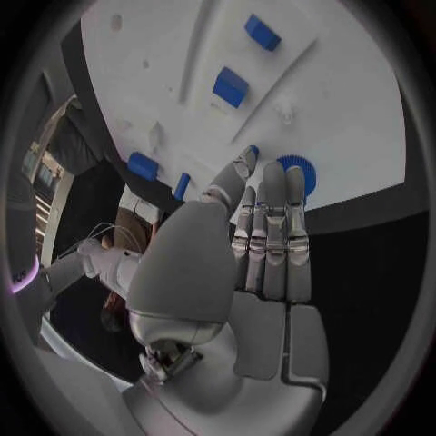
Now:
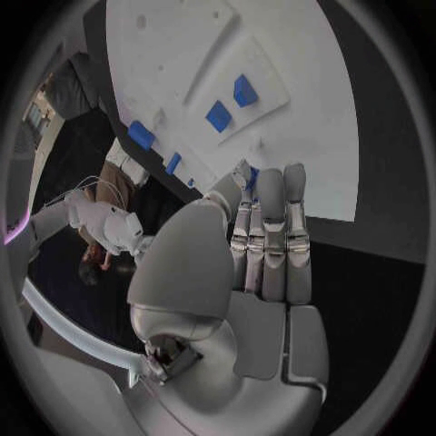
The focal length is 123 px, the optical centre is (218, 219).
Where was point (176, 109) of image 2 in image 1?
[173, 113]
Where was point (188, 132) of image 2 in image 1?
[193, 139]
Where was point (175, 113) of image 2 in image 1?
[174, 120]
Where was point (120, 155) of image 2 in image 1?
[132, 200]
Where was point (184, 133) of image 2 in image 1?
[189, 143]
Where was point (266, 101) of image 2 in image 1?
[292, 40]
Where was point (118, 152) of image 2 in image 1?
[129, 196]
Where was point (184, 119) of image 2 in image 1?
[185, 122]
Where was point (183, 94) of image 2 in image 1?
[177, 85]
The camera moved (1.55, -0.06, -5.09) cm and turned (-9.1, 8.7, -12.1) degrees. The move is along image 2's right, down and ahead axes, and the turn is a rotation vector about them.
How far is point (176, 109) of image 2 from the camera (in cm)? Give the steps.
Match in image 1: (173, 113)
Lens distortion: too large to triangulate
Depth by eye ~ 14.5 cm
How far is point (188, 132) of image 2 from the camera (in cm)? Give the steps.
Match in image 1: (193, 139)
Lens distortion: too large to triangulate
Depth by eye ~ 17.7 cm
